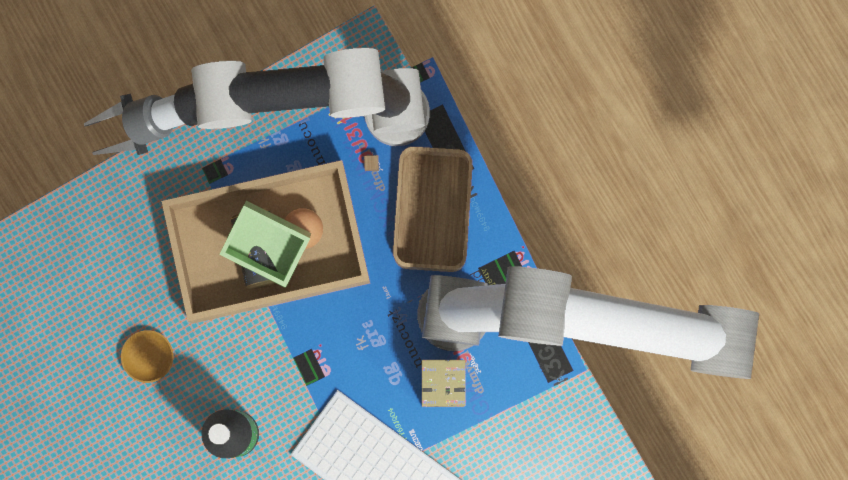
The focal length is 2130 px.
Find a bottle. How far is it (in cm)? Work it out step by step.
Location: (230, 434)
Endpoints: (230, 410), (230, 457)
Apparent size = 457 − 410 = 47 px
Physical size ≈ 7.2 cm
Depth = focal length × physical size ÷ apparent size = 2130 × 7.2 ÷ 47 = 326.3 cm
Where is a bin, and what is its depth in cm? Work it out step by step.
Location: (432, 209)
Endpoints: (428, 270), (437, 148)
Apparent size = √((437 − 428)² + (270 − 148)²) = 122 px
Physical size ≈ 20.7 cm
Depth = focal length × physical size ÷ apparent size = 2130 × 20.7 ÷ 122 = 361.4 cm
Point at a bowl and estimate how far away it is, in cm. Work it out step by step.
Location: (147, 356)
Endpoints: (147, 330), (147, 382)
Apparent size = 382 − 330 = 52 px
Physical size ≈ 8.5 cm
Depth = focal length × physical size ÷ apparent size = 2130 × 8.5 ÷ 52 = 348.2 cm
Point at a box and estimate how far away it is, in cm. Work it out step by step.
Location: (443, 383)
Endpoints: (444, 360), (444, 406)
Apparent size = 406 − 360 = 46 px
Physical size ≈ 7.1 cm
Depth = focal length × physical size ÷ apparent size = 2130 × 7.1 ÷ 46 = 328.8 cm
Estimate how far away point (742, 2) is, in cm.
447.5
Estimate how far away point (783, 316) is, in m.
4.416
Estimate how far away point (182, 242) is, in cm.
351.9
